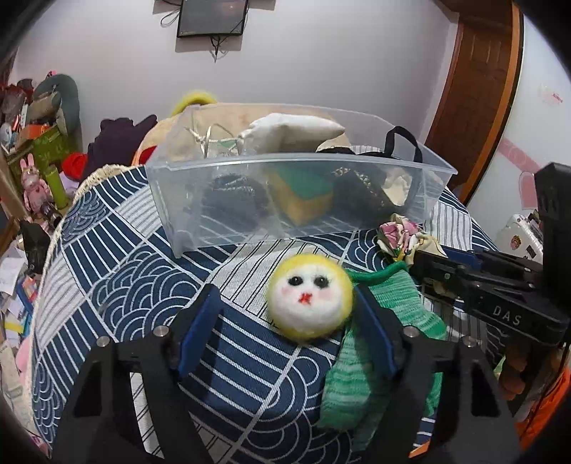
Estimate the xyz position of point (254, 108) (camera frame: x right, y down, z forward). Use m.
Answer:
(-0.037, -0.143, 0.226)

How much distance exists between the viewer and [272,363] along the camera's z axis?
4.19 inches

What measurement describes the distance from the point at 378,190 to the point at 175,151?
15.4cm

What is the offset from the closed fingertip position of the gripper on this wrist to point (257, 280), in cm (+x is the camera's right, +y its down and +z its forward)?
(-1.9, -0.2, 1.5)

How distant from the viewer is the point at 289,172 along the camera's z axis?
0.12 metres

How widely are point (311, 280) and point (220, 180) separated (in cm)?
7.3

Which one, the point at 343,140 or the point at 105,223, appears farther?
the point at 343,140

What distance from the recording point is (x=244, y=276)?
0.15 meters

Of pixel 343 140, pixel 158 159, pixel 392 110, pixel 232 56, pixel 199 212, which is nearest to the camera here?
pixel 158 159

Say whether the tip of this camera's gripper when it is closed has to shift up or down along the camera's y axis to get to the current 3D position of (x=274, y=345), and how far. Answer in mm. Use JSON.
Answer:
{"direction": "down", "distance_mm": 31}

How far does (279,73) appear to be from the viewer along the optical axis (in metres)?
1.18

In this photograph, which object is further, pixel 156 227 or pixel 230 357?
pixel 156 227

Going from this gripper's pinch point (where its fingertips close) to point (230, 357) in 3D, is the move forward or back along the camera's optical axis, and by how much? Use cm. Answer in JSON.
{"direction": "back", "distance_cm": 2.4}

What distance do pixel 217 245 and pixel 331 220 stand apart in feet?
0.29

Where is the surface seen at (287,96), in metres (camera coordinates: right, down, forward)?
(0.014, -0.927, 1.316)

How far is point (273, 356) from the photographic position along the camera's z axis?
110mm

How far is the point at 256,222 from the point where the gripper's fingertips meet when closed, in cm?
5.0

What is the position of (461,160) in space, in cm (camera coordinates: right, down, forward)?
(158.6, -63.3, 142.7)

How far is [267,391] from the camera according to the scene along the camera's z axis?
9.4 centimetres

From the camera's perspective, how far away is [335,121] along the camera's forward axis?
0.26m

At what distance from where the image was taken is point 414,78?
53.18 inches

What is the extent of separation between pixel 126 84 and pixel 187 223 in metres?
1.51

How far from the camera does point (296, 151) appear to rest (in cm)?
18.7

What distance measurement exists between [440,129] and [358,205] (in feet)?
7.41

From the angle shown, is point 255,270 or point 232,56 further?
point 232,56

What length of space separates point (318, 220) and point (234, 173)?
0.07 meters

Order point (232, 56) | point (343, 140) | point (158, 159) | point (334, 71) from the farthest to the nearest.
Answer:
point (334, 71) > point (232, 56) > point (343, 140) > point (158, 159)
